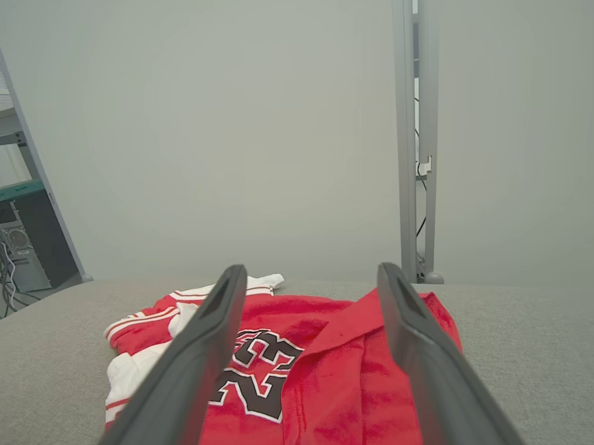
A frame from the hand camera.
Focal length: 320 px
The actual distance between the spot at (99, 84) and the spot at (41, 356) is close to sixty-six centimetres.
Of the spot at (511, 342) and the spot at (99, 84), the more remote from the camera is the spot at (99, 84).
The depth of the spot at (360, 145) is sixty-seven centimetres.
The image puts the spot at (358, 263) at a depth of seventy-five centimetres.
